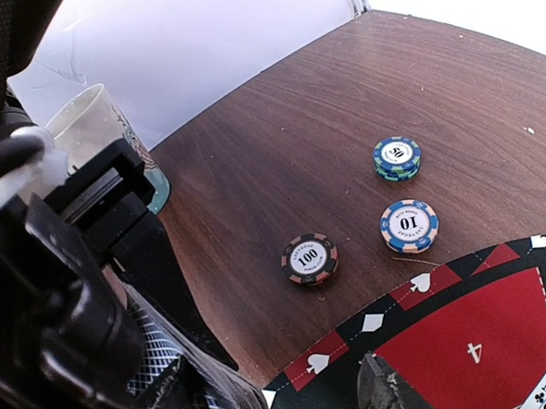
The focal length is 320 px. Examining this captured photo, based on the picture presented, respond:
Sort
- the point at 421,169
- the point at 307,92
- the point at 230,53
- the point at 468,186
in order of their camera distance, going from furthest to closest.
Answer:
the point at 230,53
the point at 307,92
the point at 421,169
the point at 468,186

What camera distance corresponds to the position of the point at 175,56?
1.402 feet

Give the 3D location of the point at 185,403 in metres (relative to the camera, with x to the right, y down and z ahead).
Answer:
(-0.026, 0.060, 0.078)

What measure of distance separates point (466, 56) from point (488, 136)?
157 millimetres

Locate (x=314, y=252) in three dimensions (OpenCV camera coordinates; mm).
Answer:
(29, 34, 220)

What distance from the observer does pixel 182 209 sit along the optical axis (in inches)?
12.36

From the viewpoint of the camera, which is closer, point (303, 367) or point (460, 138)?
point (303, 367)

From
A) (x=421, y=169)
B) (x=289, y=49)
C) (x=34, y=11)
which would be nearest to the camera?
(x=34, y=11)

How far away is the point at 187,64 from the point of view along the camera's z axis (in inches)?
17.42

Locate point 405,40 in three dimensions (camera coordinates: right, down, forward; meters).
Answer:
(0.189, -0.235, 0.381)

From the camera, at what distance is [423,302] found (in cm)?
17.6

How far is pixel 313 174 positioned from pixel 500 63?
0.928ft

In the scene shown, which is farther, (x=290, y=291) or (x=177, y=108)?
(x=177, y=108)

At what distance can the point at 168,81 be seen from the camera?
1.445ft

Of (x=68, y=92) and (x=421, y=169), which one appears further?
(x=68, y=92)

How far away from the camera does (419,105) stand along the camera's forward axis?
0.289 meters

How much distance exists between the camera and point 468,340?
0.150 m

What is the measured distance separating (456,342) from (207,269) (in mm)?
196

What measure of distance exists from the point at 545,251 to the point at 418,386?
0.127 meters

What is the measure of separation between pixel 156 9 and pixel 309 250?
40.0 centimetres

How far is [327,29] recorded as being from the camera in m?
0.539

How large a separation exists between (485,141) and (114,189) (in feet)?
0.929

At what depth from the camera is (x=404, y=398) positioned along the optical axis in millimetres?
63
